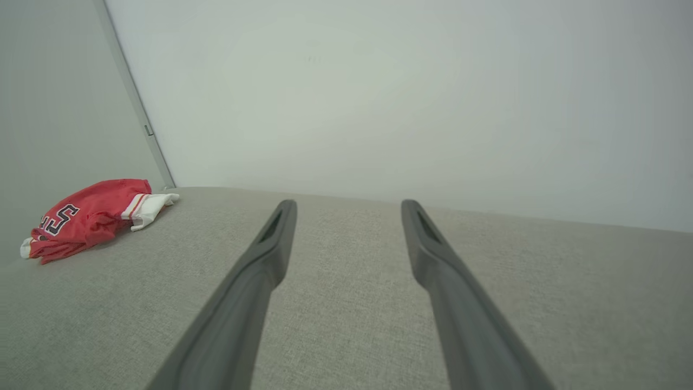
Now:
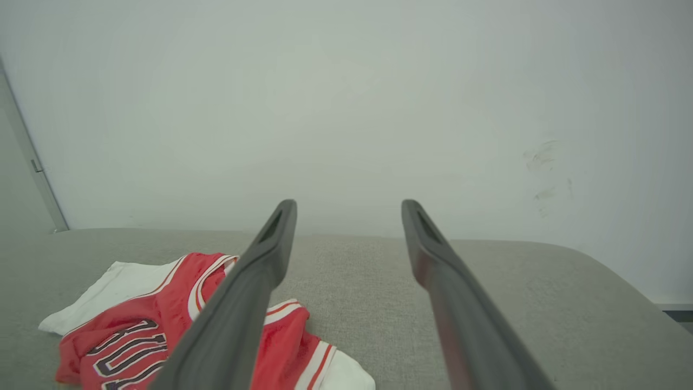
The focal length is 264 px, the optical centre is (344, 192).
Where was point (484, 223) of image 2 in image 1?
[620, 207]
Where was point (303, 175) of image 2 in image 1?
[396, 141]
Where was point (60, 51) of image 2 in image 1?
[164, 18]
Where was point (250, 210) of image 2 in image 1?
[337, 177]
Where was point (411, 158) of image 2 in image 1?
[533, 121]
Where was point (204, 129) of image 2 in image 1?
[296, 92]
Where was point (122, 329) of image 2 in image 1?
hidden
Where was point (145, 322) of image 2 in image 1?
hidden
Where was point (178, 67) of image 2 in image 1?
[272, 26]
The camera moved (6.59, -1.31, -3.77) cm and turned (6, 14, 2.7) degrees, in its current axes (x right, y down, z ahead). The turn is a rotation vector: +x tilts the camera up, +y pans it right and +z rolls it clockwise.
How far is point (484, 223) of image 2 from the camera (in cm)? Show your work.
Same point in image 1: (620, 207)
Lens distortion: too large to triangulate
Estimated depth ≈ 63.5 cm
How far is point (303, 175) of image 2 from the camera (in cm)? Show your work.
Same point in image 1: (396, 141)
Lens distortion: small
Corrected for the turn = (396, 141) rotated by (-6, -14, -2.7) degrees = (329, 169)
Shift in x = 329 - 303 = 26 px
Pixels from centre = 329 - 344 = -15 px
Depth = (focal length · move right - pixels from centre · move ahead) / shift = (264 · 6.59 - (-15) · (-3.77)) / 26 = (1739.76 - 56.55) / 26 = 1683.21 / 26 = 64.7 cm
